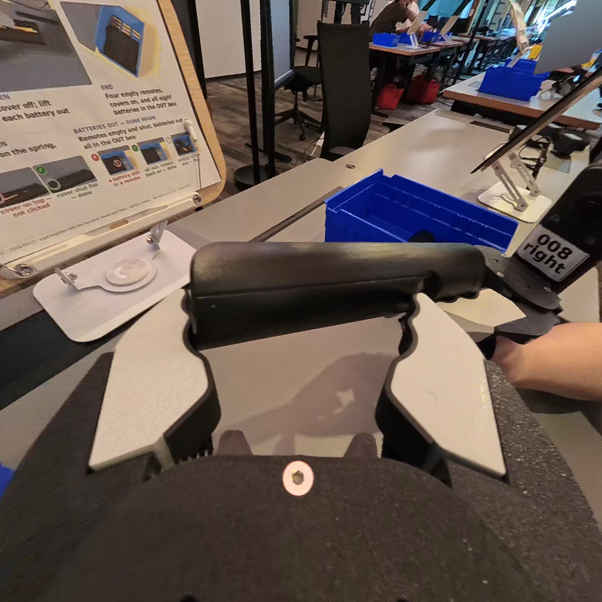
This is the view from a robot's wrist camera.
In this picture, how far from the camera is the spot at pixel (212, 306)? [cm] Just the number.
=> 8.9
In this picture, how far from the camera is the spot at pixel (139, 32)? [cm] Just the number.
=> 26.5
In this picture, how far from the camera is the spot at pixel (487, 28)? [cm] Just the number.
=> 462.3
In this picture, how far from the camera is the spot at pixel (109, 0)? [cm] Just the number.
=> 24.2
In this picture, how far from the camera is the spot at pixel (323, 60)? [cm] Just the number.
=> 103.7
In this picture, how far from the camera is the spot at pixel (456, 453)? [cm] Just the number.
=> 5.8
